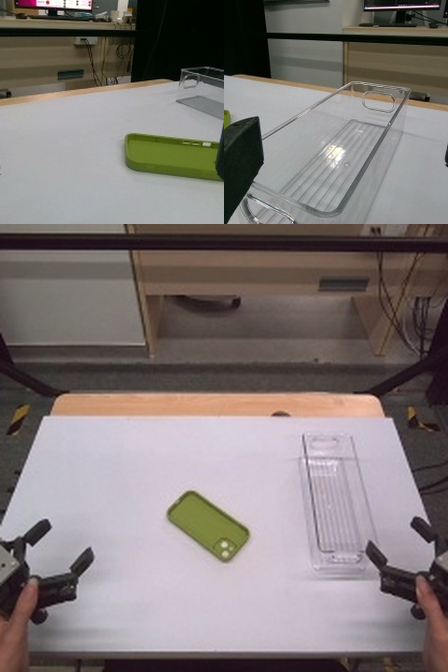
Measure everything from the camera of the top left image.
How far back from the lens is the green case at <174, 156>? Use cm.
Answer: ~32.3cm
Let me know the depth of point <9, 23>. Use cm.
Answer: ~128.5cm
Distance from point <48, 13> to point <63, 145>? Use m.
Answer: ~1.823m
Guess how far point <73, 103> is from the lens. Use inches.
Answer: ~18.8in
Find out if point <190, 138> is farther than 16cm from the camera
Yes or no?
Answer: Yes
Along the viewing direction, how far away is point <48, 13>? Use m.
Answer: ~1.866m
